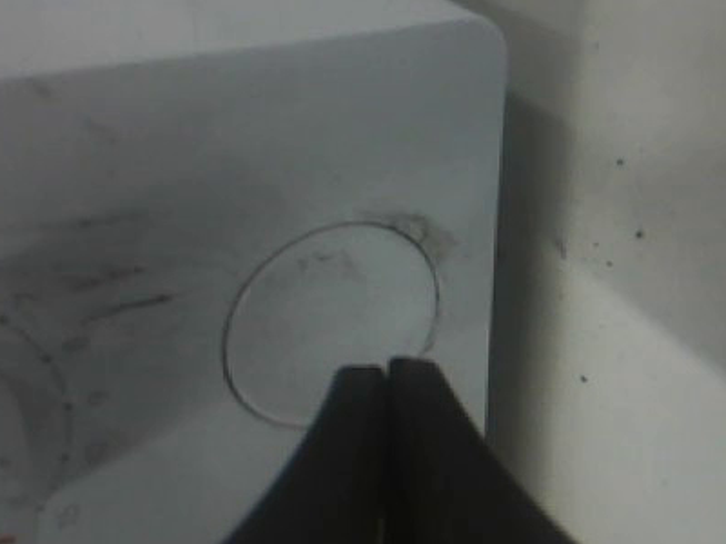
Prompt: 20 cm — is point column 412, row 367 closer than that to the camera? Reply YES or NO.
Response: YES.

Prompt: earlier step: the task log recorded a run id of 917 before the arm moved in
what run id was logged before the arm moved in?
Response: 917

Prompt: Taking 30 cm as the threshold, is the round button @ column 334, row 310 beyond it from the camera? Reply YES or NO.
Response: NO.

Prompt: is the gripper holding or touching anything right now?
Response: maybe touching the round panel

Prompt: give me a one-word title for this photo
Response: pressing

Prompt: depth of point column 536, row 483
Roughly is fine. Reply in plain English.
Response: The image puts point column 536, row 483 at a depth of 19 cm.

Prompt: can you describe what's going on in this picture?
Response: a dark gripper reaches in from the bottom towards a pale grey device with rounded corners and a circular outline on it. the device has some dark smudges and part of a dial-like shape at the left edge. it sits against a light surface with a few dark specks.

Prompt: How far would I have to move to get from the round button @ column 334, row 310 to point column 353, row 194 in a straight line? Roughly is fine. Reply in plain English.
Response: distance from the round button @ column 334, row 310 to point column 353, row 194 is roughly 2 cm

